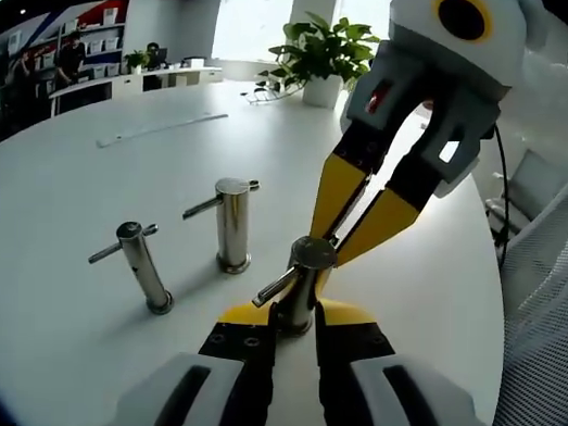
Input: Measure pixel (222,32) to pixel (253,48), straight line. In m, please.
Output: about 0.953 m
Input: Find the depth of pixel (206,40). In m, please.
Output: about 3.292 m
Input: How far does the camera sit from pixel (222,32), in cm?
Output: about 302.6 cm
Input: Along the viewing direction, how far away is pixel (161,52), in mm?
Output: about 2595 mm
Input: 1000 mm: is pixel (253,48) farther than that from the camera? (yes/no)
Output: yes
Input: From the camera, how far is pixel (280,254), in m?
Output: about 0.180 m
